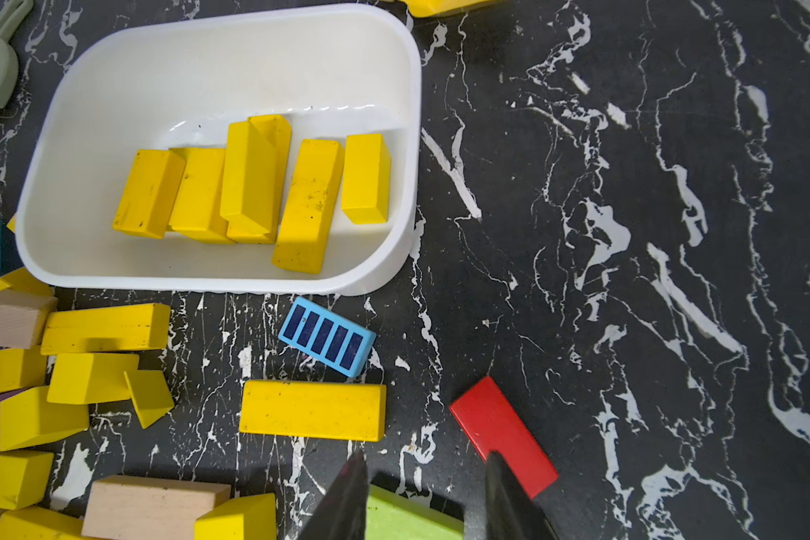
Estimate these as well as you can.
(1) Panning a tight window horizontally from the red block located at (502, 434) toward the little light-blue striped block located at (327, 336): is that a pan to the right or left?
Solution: Left
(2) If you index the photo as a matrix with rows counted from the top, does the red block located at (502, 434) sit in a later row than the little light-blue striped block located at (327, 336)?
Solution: Yes
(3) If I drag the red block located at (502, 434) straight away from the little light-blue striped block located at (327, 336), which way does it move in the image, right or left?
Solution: Right
